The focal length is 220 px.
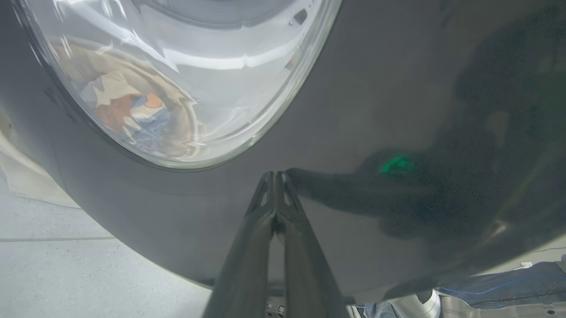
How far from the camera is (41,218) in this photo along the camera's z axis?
394 mm

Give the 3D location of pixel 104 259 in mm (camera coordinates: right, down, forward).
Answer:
(-382, 230, 451)

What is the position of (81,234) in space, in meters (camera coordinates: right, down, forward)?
(-0.418, 0.171, 0.434)

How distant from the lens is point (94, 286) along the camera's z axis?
424mm

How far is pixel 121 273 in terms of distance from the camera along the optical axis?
1.528 feet

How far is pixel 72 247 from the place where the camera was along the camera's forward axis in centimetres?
41.6

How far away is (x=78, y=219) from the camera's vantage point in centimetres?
43.7

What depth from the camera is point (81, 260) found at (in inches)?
16.56

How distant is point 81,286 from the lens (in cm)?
40.8

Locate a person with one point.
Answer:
(522, 283)

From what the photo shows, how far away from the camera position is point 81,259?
16.59 inches
